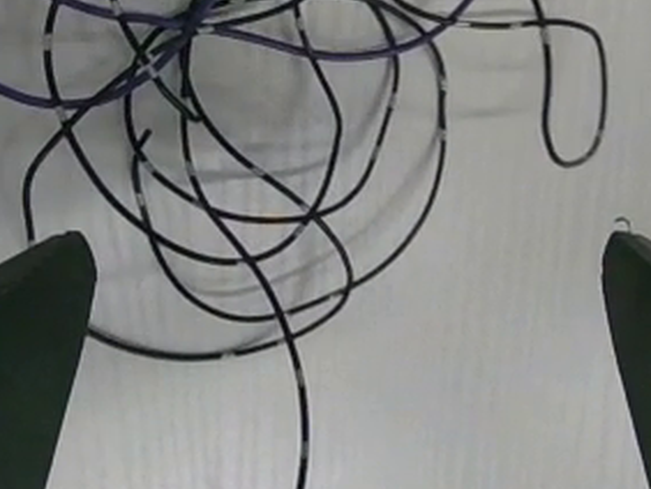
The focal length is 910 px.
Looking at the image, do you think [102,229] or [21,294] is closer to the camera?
[21,294]

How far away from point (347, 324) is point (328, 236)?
24 millimetres

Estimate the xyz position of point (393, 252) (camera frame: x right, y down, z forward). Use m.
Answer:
(0.015, 0.002, 0.222)

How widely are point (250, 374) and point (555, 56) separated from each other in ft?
0.347

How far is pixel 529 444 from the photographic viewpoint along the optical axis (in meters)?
0.260

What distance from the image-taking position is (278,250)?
0.691 feet

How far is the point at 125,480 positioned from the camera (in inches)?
8.65

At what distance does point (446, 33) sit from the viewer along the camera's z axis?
205 millimetres

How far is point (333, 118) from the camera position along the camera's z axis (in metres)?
0.203

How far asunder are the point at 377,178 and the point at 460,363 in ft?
0.193

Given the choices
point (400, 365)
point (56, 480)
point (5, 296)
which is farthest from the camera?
point (400, 365)

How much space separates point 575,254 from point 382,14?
8.7 cm

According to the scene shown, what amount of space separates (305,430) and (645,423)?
0.114 meters

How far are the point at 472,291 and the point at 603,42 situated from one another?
0.071 metres

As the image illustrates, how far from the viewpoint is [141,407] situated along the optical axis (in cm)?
21.4

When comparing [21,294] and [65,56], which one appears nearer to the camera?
[21,294]

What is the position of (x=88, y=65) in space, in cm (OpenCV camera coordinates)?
(-4.9, -3.6, 18.1)

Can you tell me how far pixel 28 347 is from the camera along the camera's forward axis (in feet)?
0.407

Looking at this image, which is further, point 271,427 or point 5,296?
point 271,427

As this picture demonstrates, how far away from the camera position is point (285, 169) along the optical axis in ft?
0.668

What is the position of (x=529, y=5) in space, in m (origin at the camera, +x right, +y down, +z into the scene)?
(0.047, -0.056, 0.210)

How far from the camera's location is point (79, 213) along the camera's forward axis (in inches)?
7.53

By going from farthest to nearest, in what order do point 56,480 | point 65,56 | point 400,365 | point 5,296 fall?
point 400,365 → point 56,480 → point 65,56 → point 5,296
